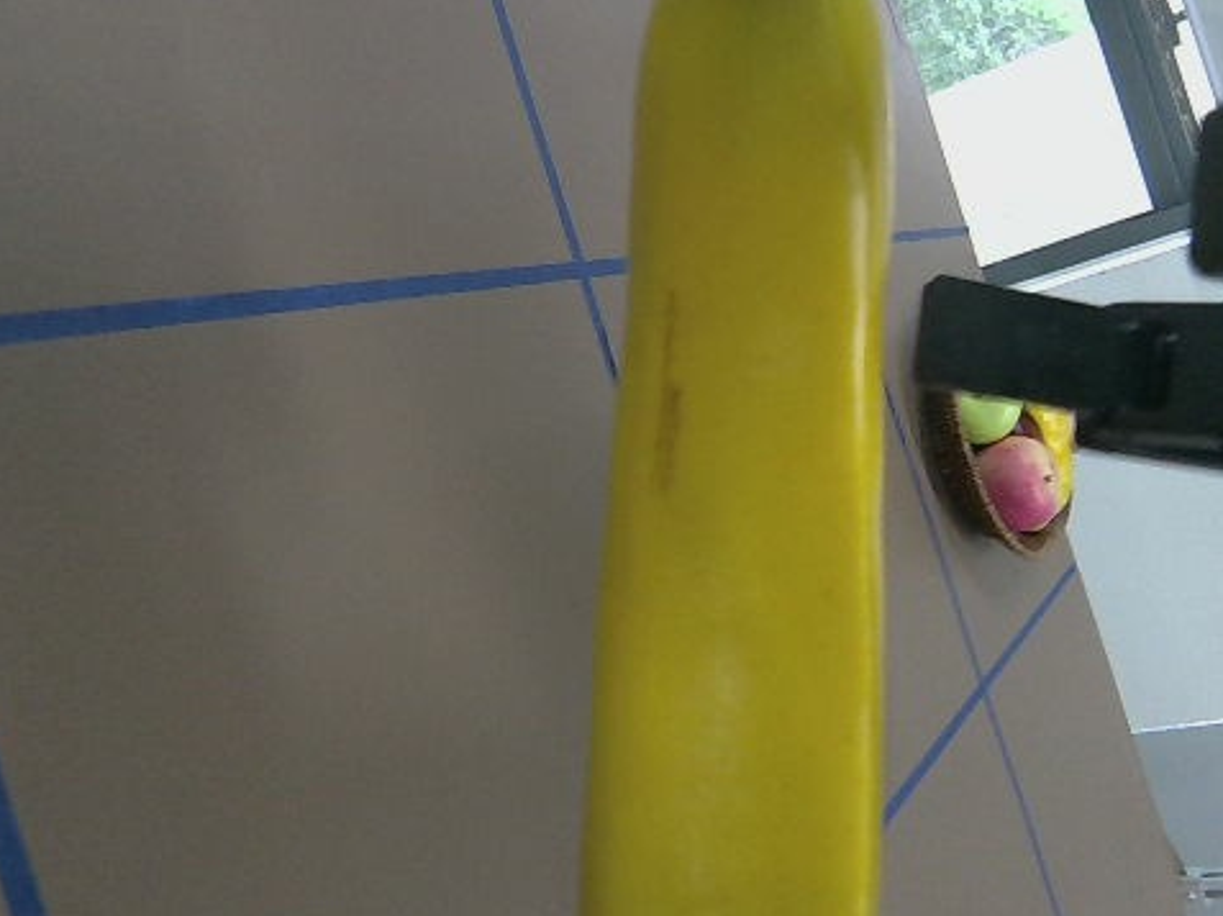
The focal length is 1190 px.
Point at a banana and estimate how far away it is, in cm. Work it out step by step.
Pixel: (732, 832)
Edges: (619, 403), (880, 416)
Span in pixels = sqrt((880 - 619)^2 + (416 - 403)^2) = 261 px
Real span ≈ 2.8 cm
Distance from the camera = focal length * real span / span in pixels = 1190 * 2.8 / 261 = 12.8 cm
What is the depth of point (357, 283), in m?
0.527
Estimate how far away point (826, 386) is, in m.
0.125
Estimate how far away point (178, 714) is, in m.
0.403
